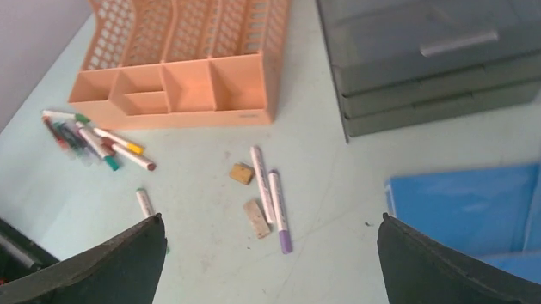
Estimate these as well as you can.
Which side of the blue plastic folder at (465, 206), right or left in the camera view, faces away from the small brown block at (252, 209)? Right
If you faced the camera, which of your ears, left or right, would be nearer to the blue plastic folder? Left
